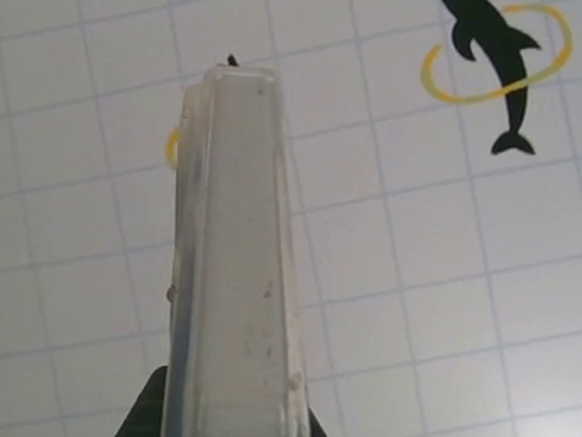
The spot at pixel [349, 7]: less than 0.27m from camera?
No
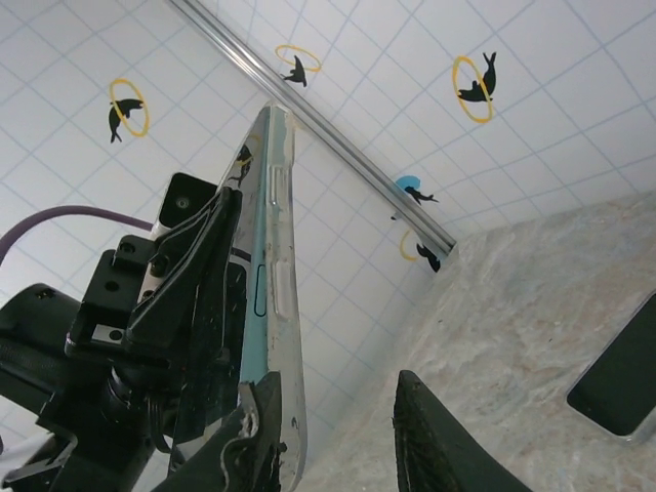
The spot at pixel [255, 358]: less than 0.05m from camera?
No
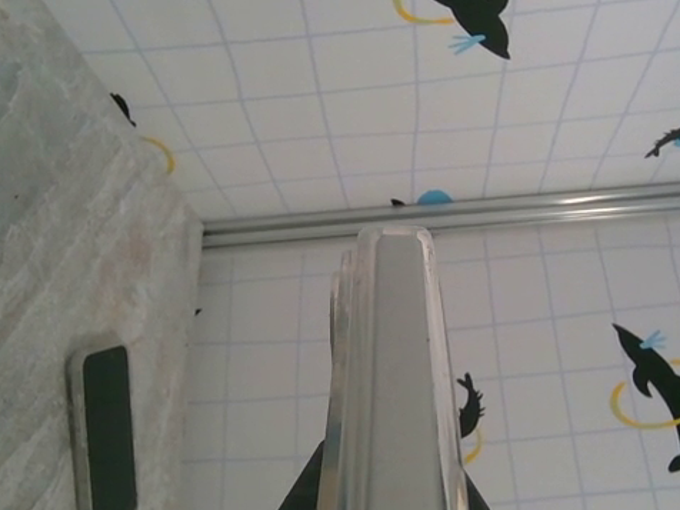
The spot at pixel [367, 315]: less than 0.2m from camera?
Yes
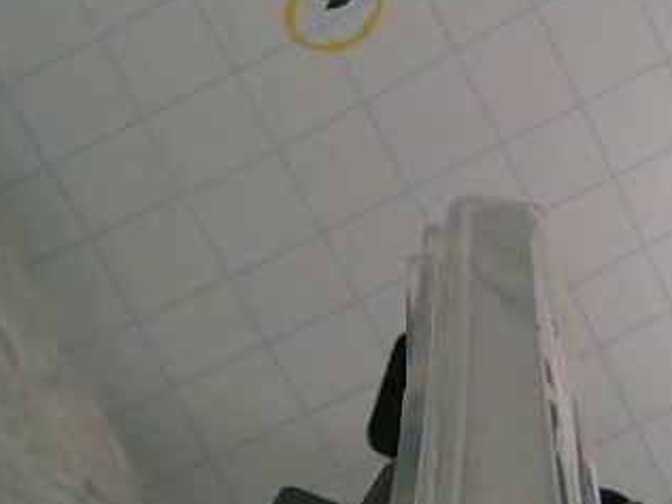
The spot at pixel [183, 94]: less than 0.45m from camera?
No
